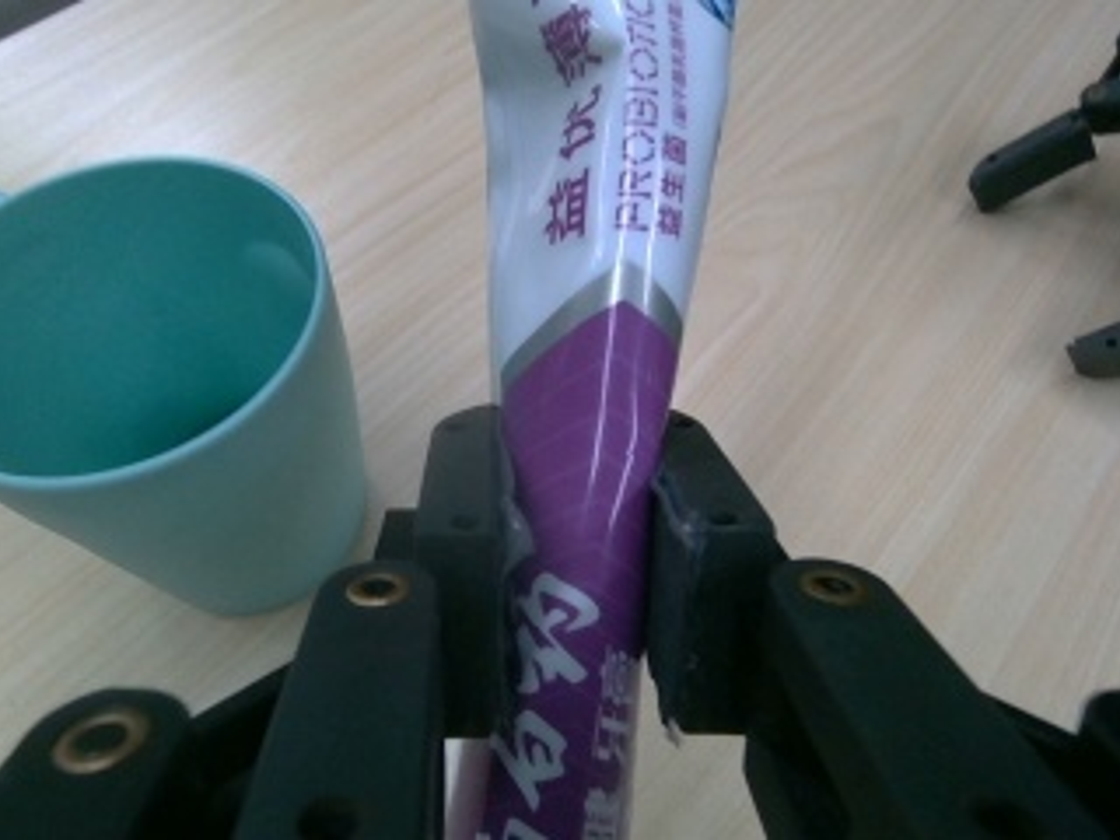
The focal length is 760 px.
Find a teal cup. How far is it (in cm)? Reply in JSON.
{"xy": [124, 376], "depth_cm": 20.3}
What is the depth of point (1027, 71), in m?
0.350
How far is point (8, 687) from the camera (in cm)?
21.1
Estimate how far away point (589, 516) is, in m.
0.085
